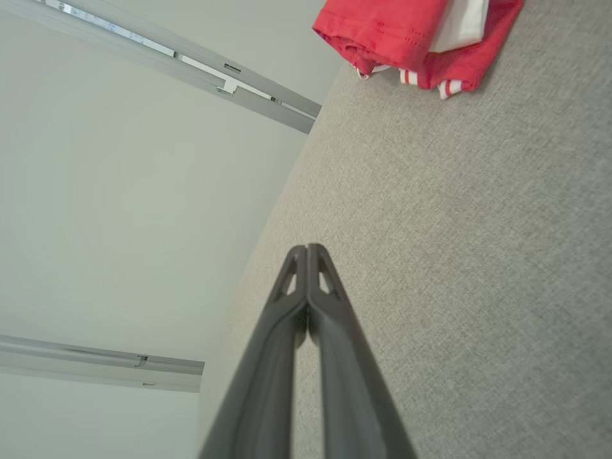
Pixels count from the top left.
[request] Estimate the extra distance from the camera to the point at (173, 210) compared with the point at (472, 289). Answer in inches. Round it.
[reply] 26
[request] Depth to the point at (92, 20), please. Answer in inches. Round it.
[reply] 22
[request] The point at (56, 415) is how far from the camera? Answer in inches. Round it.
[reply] 35
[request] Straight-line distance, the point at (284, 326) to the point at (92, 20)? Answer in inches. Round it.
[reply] 30
